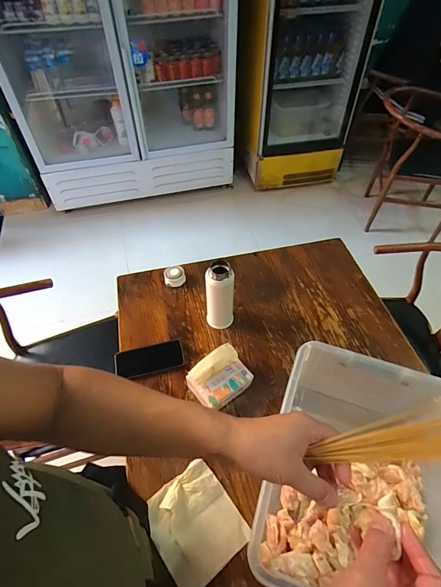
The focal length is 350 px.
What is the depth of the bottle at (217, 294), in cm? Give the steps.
Edges: (219, 260), (219, 329)
Actual span: about 16.9 cm
Span in pixels = 329 - 260 = 69 px
Distance = focal length * actual span / span in pixels = 350 * 16.9 / 69 = 85.7 cm
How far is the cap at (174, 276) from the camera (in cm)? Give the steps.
Edges: (163, 276), (186, 276)
Actual span: about 6.3 cm
Span in pixels = 186 - 163 = 23 px
Distance = focal length * actual span / span in pixels = 350 * 6.3 / 23 = 95.9 cm
